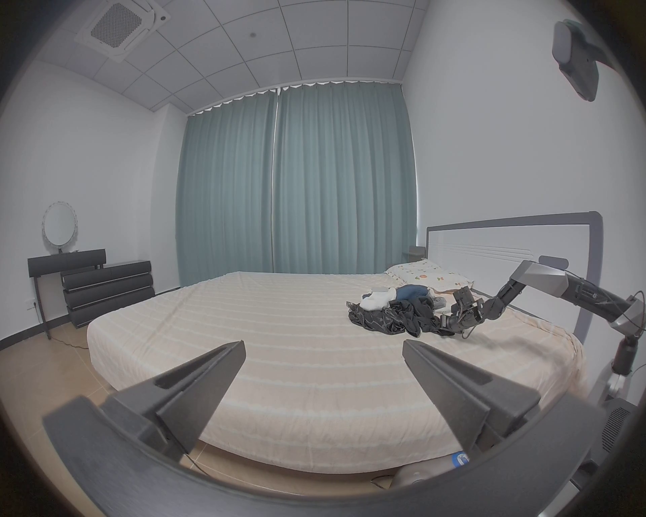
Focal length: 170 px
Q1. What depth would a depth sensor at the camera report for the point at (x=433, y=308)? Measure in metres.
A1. 0.71

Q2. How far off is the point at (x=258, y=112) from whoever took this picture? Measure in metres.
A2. 1.86

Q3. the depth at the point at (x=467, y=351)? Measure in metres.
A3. 0.40

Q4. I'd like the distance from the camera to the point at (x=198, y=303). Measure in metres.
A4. 0.82

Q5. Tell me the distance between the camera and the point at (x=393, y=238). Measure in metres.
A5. 1.93

